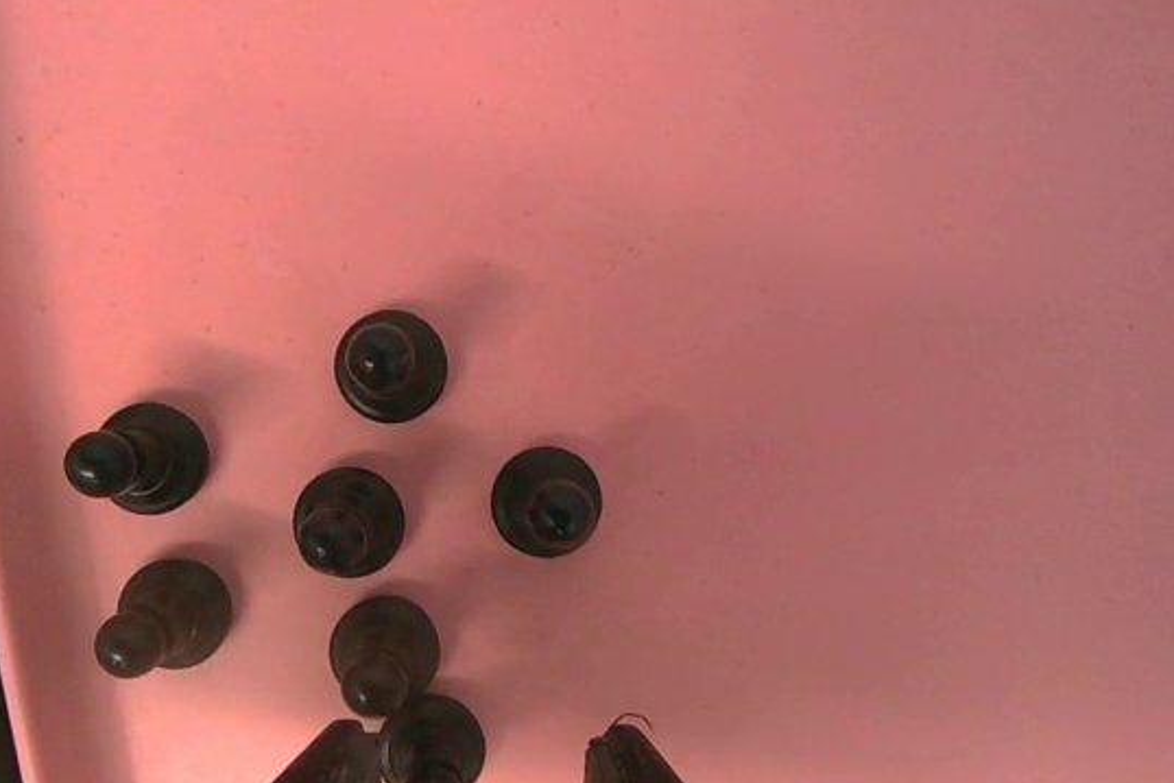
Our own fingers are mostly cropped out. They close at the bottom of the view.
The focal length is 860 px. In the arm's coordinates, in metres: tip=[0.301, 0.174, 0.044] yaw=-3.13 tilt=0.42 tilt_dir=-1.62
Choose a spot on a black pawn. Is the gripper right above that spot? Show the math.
Black pawn: pixel (430, 757)
Where the gripper would land: (486, 692)
Error right in the image ≈ -0.008 m
Error up in the image ≈ -0.005 m
Image right, in the arm's axes = (cos(yaw), sin(yaw)) = (cos(-3.13), sin(-3.13)) = (-1.000, -0.012)
Image up, in the arm's axes = (-sin(yaw), cos(yaw)) = (0.012, -1.000)
Move = error right · image right + error up · image up = -0.008 · (-1.000, -0.012) + (-0.005) · (0.012, -1.000) = (0.008, 0.005) m
Goal = tip + move = (0.301, 0.174) + (0.008, 0.005) = (0.309, 0.179) m
Length of the move = √(0.008² + 0.005²) = 0.009 m
Lined up (within 0.02 m)? 0.009 < 0.02, so yes
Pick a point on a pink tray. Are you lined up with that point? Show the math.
Pink tray: pixel (764, 275)
Where the gripper would land: (486, 692)
Error right in the image ≈ 0.040 m
Error up in the image ≈ 0.061 m
Image right, in the arm's axes = (cos(yaw), sin(yaw)) = (cos(-3.13), sin(-3.13)) = (-1.000, -0.012)
Image up, in the arm's axes = (-sin(yaw), cos(yaw)) = (0.012, -1.000)
Move = error right · image right + error up · image up = 0.040 · (-1.000, -0.012) + 0.061 · (0.012, -1.000) = (-0.039, -0.061) m
Goal = tip + move = (0.301, 0.174) + (-0.039, -0.061) = (0.262, 0.113) m
Length of the move = √((-0.039)² + (-0.061)²) = 0.072 m
Lined up (within 0.02 m)? 0.072 ≥ 0.02, so no
